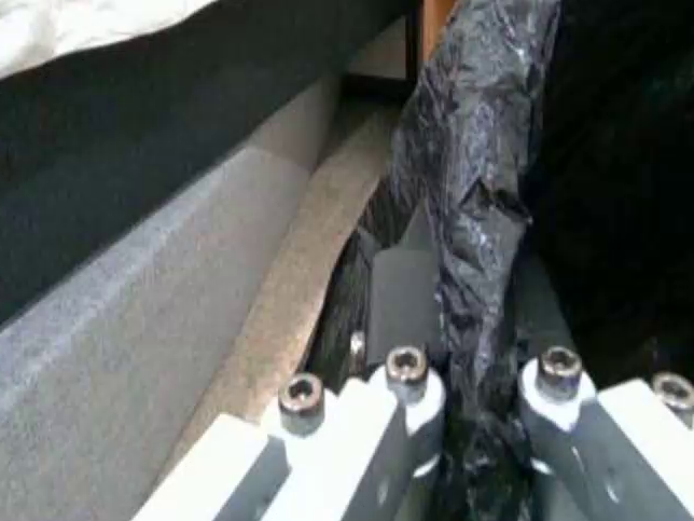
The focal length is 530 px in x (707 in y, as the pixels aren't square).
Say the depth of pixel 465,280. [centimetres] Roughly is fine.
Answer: Approximately 10 cm
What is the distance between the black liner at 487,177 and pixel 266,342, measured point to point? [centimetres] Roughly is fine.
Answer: Approximately 57 cm
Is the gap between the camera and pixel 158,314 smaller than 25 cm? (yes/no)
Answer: No
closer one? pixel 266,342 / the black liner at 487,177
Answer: The black liner at 487,177
